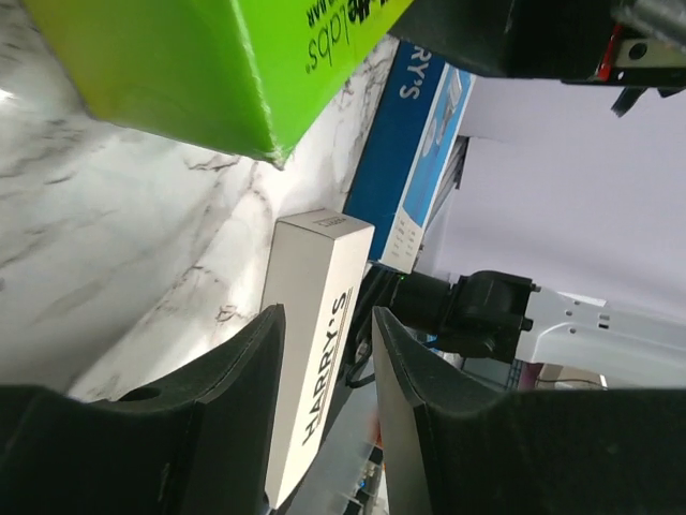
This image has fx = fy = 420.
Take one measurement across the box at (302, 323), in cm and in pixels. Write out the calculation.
Physical span ≈ 15.9 cm
Edge pixels: (266, 482), (328, 211)
Span in the image = √((328 − 266)² + (482 − 211)²) = 278 px
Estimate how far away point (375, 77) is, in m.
0.259
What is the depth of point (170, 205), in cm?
13.7
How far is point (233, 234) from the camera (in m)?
0.175
